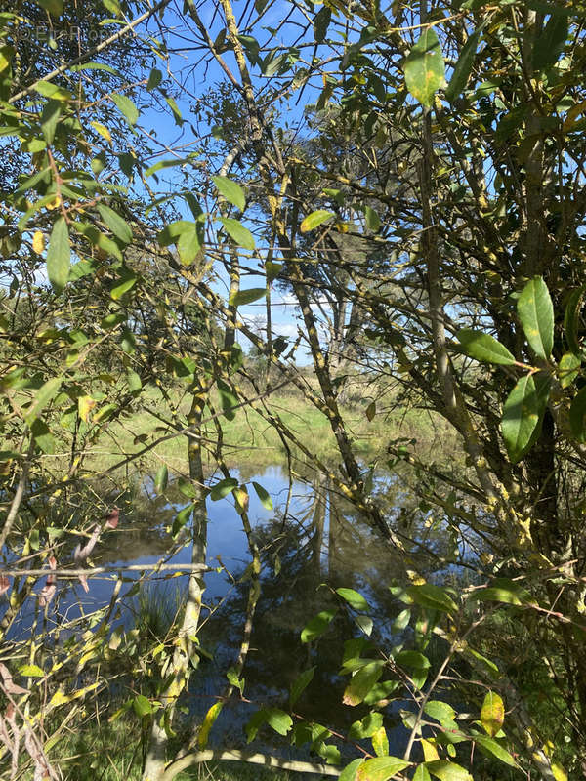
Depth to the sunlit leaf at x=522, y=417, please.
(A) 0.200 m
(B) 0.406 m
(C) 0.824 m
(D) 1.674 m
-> B
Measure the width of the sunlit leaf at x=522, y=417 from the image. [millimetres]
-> 25 mm
